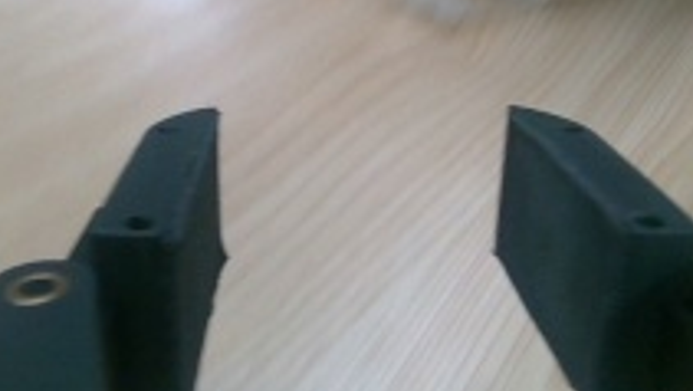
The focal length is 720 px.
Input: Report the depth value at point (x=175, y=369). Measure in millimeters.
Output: That's 73 mm.
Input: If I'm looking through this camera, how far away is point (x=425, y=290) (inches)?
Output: About 9.2 in from the camera.
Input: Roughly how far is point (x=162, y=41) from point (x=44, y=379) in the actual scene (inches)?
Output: Estimated: 10.5 in.
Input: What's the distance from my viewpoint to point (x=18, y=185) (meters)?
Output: Point (x=18, y=185) sits about 0.252 m away.
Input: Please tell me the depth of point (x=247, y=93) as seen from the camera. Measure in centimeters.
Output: It's about 28.4 cm away.
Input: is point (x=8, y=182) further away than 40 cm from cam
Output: No
